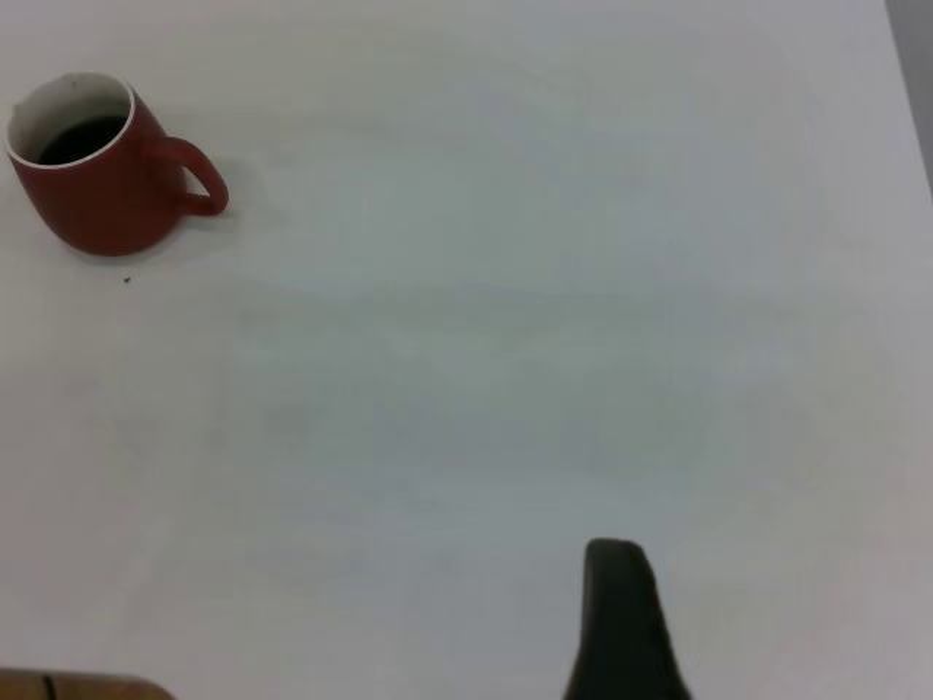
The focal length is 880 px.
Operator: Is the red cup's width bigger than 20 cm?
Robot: No
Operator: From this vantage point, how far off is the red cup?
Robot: About 54 cm
